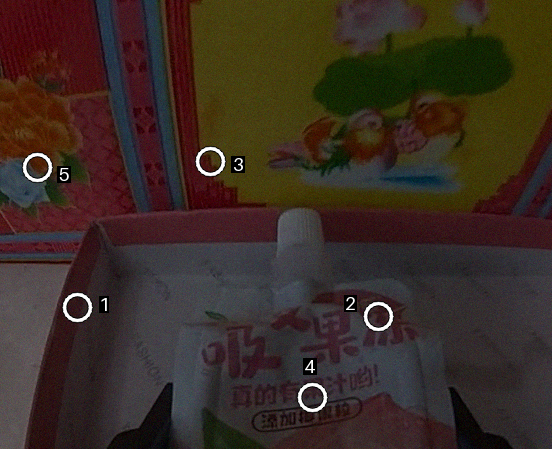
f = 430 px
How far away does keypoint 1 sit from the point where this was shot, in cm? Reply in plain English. The camera is 12.7 centimetres from keypoint 1.
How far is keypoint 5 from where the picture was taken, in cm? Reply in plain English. 13.4 centimetres.
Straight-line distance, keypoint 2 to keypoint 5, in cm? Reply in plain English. About 12.5 centimetres, straight-line.
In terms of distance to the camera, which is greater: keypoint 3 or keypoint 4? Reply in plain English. Probably keypoint 3.
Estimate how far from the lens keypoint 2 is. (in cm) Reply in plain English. I'd estimate 10.8 centimetres.
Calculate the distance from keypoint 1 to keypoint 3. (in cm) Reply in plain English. Around 6.5 centimetres, point to point.
